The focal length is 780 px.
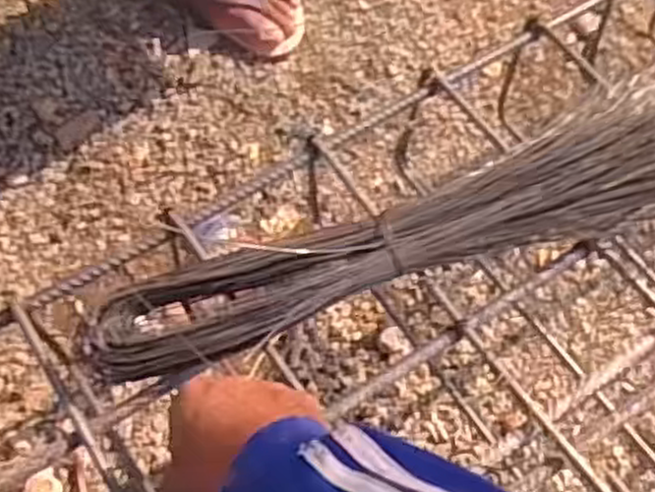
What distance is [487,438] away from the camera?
0.688m

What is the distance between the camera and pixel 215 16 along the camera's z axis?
896 mm

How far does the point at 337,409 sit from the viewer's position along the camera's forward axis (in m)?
0.462

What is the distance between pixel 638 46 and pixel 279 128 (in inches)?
17.19

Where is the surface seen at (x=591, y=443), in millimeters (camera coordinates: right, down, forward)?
(238, 178, 697)

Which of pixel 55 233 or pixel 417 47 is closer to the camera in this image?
pixel 55 233

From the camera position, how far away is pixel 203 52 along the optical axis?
874mm

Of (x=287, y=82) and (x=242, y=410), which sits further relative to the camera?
(x=287, y=82)

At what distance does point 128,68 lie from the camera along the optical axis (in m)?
0.861

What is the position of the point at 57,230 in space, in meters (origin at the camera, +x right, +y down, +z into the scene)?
(-0.263, -0.014, 0.760)

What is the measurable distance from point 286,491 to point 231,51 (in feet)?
2.168

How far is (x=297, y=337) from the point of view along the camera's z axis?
721 mm

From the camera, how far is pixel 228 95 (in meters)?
0.855

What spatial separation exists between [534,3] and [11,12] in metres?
0.608

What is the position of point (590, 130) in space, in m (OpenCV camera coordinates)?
(0.180, -0.078, 0.541)

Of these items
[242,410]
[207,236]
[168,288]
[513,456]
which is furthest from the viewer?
[207,236]

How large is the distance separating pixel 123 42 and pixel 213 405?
616 mm

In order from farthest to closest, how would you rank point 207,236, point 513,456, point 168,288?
1. point 207,236
2. point 513,456
3. point 168,288

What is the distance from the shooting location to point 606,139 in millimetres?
541

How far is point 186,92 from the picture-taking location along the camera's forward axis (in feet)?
2.782

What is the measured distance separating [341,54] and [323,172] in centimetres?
16.7

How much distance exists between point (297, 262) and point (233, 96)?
408 millimetres

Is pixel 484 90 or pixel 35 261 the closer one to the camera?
pixel 35 261
